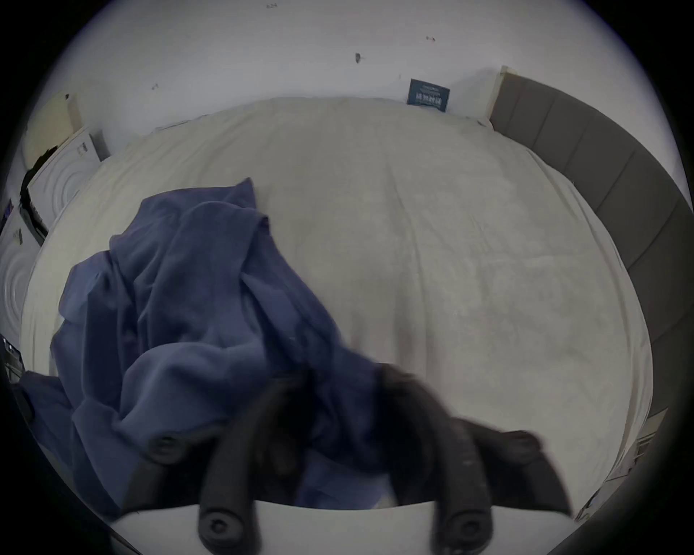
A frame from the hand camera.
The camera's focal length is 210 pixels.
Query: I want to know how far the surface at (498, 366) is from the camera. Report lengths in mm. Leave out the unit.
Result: 111
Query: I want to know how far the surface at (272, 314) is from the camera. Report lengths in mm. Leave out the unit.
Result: 111
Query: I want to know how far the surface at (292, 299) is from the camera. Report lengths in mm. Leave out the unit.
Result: 120
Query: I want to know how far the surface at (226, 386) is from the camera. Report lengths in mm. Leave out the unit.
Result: 81
